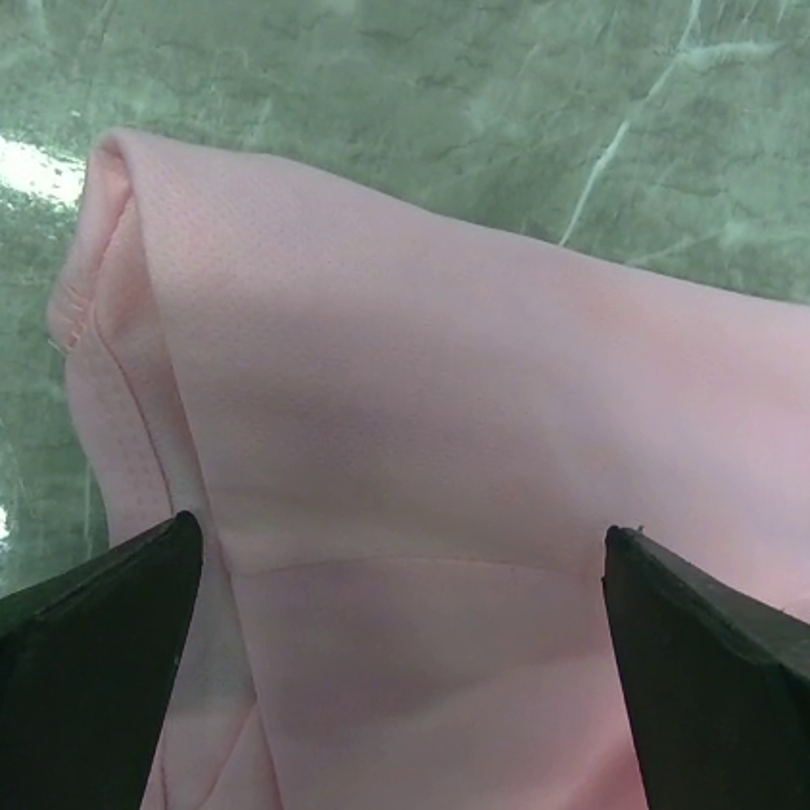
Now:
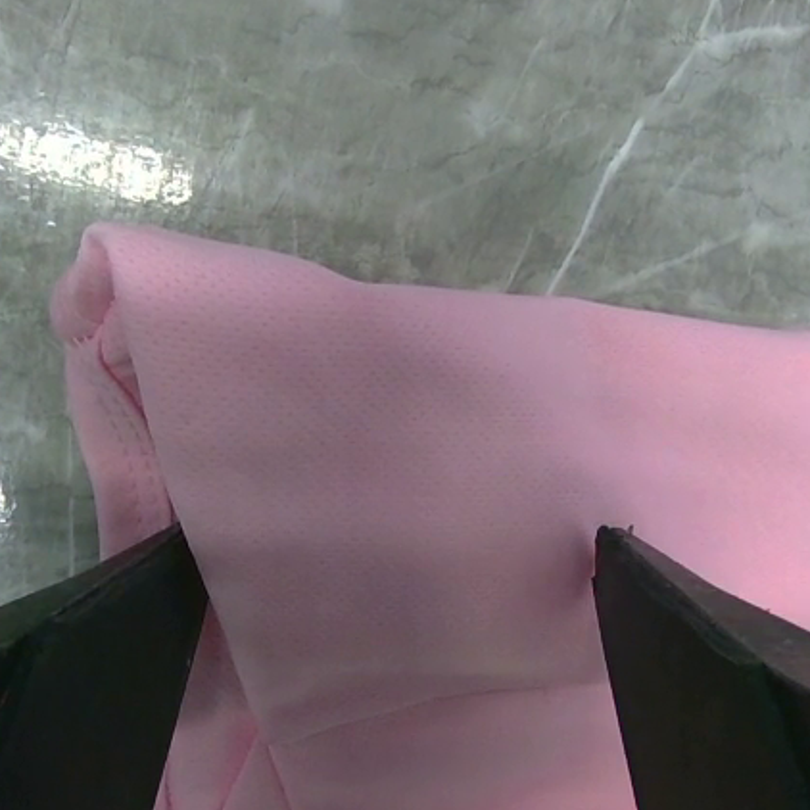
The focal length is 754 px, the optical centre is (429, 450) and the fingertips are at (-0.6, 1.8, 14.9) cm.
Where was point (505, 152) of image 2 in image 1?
[502, 147]
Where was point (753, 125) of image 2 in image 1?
[729, 132]
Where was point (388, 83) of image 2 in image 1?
[395, 79]
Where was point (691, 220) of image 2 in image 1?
[672, 217]
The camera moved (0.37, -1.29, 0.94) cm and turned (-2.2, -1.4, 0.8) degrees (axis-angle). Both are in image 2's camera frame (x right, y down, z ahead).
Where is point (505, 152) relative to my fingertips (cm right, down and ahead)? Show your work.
Same point in image 1: (502, 147)
Lens distortion: small
With the camera's turn undone = (502, 147) rotated by (2.2, 1.4, -0.8) degrees = (517, 111)
Parallax in y = 111 − 152 = -41 px
Pixels from centre = 111 − 450 = -339 px
Depth = (focal length × move down − pixels from centre × move ahead) ÷ parallax = (754 × (-1.29) − (-339) × 0.94) ÷ (-41) = (-972.66 − (-318.66)) ÷ (-41) = -654 ÷ (-41) = 16.0 cm
Right of the camera = (x − centre x) × depth ÷ focal length = (505 − 429) × 16.0 ÷ 754 = 1.6 cm
Down from the camera = (y − centre y) × depth ÷ focal length = (152 − 450) × 16.0 ÷ 754 = -6.3 cm
Offset = (right, down, depth) − fingertips = (1.6, -6.3, 16.0) − (-0.6, 1.8, 14.9) = (2.2, -8.1, 1.1) cm
Would closing now pinch that exact spot? no
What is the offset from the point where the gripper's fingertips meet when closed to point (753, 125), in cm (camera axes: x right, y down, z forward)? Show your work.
Same point in image 1: (729, 132)
Lens distortion: small
With the camera's turn undone = (729, 132) rotated by (2.2, 1.4, -0.8) degrees = (751, 89)
Parallax in y = 89 − 125 = -36 px
Pixels from centre = 89 − 450 = -361 px
Depth = (focal length × move down − pixels from centre × move ahead) ÷ parallax = (754 × (-1.29) − (-361) × 0.94) ÷ (-36) = (-972.66 − (-339.34)) ÷ (-36) = -633.32 ÷ (-36) = 17.6 cm
Right of the camera ≈ 7.7 cm
Down from the camera ≈ -7.7 cm
Offset = (right, down, depth) − fingertips = (7.7, -7.7, 17.6) − (-0.6, 1.8, 14.9) = (8.3, -9.5, 2.7) cm
Would closing now pinch that exact spot? no
